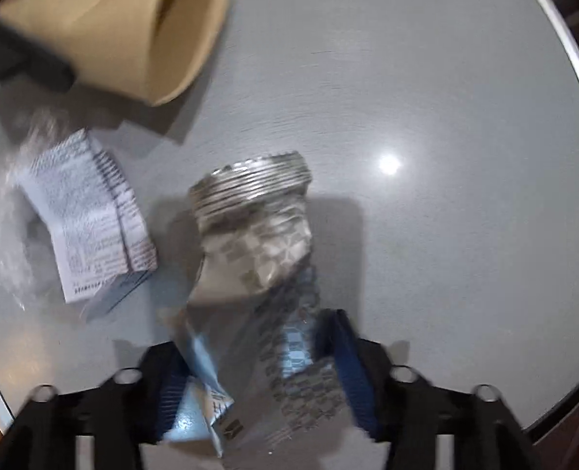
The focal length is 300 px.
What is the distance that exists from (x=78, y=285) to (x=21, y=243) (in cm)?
3.6

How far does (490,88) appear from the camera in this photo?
0.317 ft

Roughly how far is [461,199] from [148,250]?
0.370 feet

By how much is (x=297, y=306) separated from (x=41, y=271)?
10.1 centimetres

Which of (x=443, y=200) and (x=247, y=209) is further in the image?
(x=443, y=200)

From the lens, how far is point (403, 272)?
0.321 feet

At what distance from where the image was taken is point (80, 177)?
87mm

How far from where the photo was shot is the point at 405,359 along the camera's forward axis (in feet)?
0.329

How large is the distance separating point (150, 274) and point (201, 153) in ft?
0.143

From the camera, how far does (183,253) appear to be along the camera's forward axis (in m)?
0.093

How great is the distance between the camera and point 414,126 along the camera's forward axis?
0.313 ft

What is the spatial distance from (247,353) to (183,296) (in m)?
0.030

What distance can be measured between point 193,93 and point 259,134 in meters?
0.028

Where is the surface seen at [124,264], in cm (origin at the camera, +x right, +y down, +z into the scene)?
(-5.6, 1.0, 9.2)

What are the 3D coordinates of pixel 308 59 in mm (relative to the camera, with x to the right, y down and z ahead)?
(8, -61, 92)

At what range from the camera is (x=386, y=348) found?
0.327ft

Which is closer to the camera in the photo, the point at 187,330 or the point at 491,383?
the point at 187,330

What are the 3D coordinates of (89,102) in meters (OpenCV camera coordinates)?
(-0.074, -0.052, 0.087)

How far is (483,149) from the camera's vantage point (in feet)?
0.321

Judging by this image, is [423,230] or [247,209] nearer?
[247,209]

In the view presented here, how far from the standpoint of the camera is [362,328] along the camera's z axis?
9.8 cm
